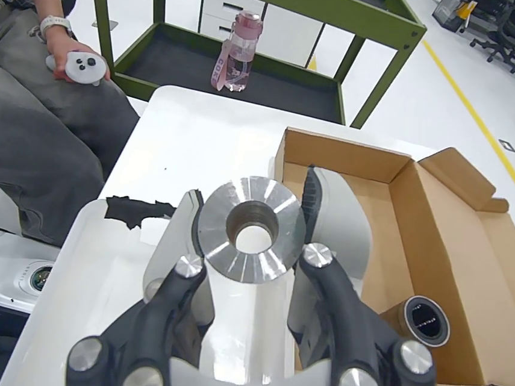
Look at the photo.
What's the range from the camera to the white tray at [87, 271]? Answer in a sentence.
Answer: The white tray at [87, 271] is at a depth of 31.1 cm.
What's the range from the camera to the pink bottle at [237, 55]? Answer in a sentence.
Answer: The pink bottle at [237, 55] is at a depth of 81.4 cm.
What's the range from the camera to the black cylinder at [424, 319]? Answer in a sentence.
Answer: The black cylinder at [424, 319] is at a depth of 30.0 cm.
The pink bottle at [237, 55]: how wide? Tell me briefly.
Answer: For the pink bottle at [237, 55], the width is 9.9 cm.
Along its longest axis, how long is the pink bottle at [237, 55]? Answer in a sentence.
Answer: Based on the photo, the length of the pink bottle at [237, 55] is estimated at 22.7 cm.
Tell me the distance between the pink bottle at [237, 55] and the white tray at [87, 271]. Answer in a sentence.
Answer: The pink bottle at [237, 55] and the white tray at [87, 271] are 70.2 cm apart.
